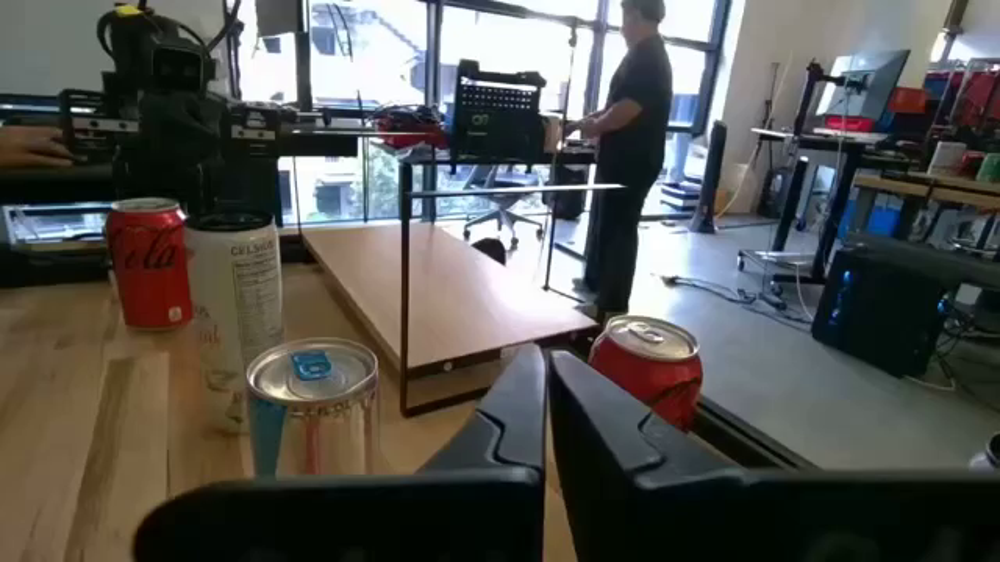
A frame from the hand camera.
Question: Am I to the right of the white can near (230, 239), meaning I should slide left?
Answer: yes

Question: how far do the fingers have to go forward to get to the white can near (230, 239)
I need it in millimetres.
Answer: about 206 millimetres

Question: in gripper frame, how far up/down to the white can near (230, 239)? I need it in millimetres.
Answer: 29 millimetres down

